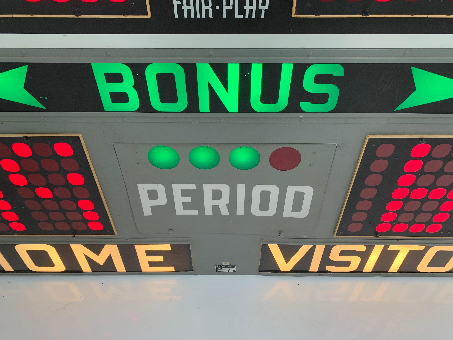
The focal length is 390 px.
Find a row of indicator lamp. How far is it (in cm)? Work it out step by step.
Location: (234, 157)
Opposite edges: (147, 157), (300, 158)
Size in the image = √((300 - 147)² + (158 - 157)²) = 153 px
Physical size ≈ 31.5 cm
Distance = focal length × physical size / size in the image = 390 × 31.5 / 153 = 80.3 cm
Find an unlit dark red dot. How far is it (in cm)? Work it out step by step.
Location: (285, 158)
Opposite edges: (269, 161), (300, 156)
Size in the image = √((300 - 269)² + (161 - 156)²) = 31 px
Physical size ≈ 6.5 cm
Distance = focal length × physical size / size in the image = 390 × 6.5 / 31 = 81.8 cm
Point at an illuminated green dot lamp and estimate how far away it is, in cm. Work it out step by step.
Location: (244, 158)
Opposite edges: (228, 158), (260, 158)
Size in the image = 260 - 228 = 32 px
Physical size ≈ 6.6 cm
Distance = focal length × physical size / size in the image = 390 × 6.6 / 32 = 80.4 cm
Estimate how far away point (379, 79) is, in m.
0.710
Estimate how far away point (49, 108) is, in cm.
74.4
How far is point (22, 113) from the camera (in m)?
0.750
